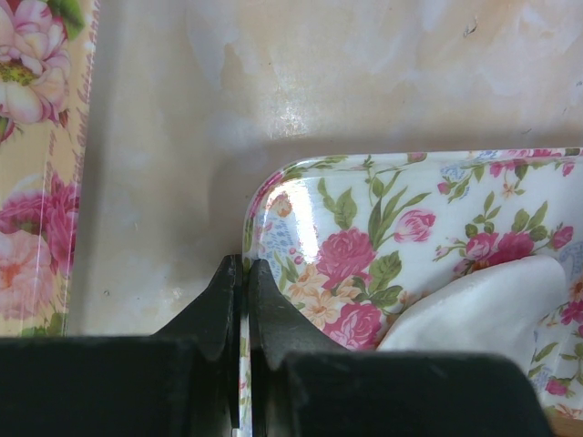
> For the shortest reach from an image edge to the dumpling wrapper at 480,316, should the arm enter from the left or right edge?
right
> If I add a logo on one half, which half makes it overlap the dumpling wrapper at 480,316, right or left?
right
